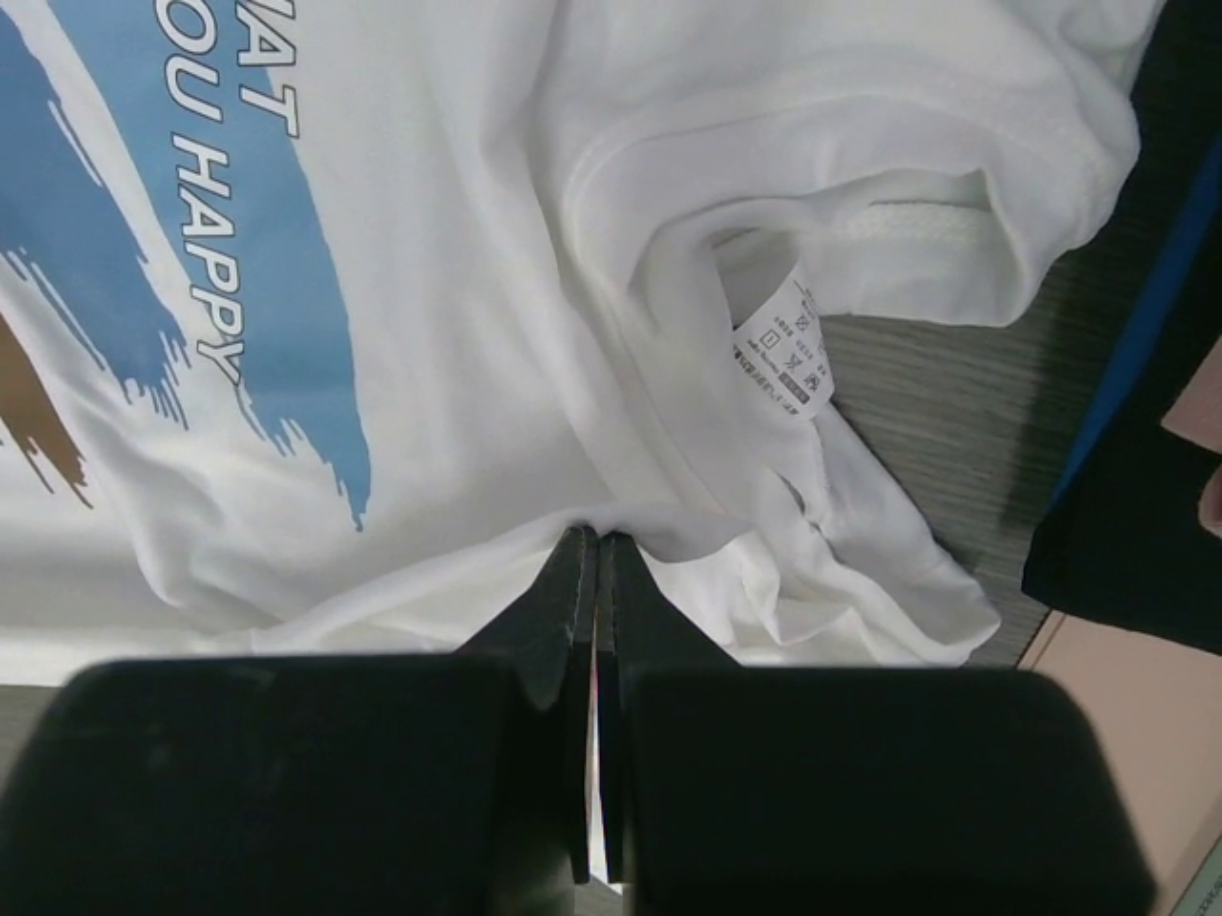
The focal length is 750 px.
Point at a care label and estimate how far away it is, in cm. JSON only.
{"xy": [778, 342], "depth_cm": 16.4}
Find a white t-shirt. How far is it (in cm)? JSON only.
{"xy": [379, 285], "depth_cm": 17.1}
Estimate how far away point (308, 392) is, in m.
0.185
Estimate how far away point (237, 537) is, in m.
0.205
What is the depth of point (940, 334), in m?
0.165
